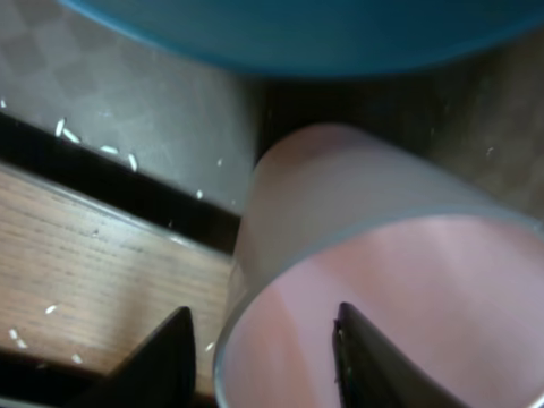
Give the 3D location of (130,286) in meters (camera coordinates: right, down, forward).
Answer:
(-0.065, 0.038, 0.166)

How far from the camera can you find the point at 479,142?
5.80 inches

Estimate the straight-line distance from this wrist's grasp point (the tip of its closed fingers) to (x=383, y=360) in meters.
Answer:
0.038

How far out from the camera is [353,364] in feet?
0.247

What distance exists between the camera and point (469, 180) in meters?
0.155

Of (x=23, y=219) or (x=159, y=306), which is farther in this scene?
(x=159, y=306)

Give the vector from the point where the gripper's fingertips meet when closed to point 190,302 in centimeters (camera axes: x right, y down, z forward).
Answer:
(-3.5, 1.2, 7.9)

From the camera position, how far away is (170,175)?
0.466 ft

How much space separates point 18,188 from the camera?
14.1cm

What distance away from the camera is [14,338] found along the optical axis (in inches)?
6.94

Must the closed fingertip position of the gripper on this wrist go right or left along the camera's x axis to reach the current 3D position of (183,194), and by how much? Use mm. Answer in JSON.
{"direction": "left", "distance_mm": 32}

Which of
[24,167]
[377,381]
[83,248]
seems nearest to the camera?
[377,381]

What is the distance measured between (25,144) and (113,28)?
0.178ft

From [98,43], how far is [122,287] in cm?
10.4

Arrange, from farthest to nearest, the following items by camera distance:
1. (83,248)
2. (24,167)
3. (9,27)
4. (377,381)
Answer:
(83,248) > (24,167) > (9,27) > (377,381)

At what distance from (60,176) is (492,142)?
169 mm

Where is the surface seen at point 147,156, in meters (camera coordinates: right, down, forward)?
(-0.047, -0.018, 0.138)

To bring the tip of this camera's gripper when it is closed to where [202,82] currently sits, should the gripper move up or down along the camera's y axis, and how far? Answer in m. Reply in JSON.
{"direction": "up", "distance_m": 0.077}

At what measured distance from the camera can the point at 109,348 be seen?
0.604ft

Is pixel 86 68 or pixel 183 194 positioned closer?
pixel 86 68

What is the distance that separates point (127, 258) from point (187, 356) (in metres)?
0.091

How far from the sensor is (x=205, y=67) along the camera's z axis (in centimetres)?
12.5

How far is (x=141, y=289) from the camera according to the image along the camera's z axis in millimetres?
168

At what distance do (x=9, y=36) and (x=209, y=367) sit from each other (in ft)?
0.568

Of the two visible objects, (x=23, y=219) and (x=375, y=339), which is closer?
(x=375, y=339)

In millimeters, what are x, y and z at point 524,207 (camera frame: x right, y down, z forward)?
(111, 2, 164)
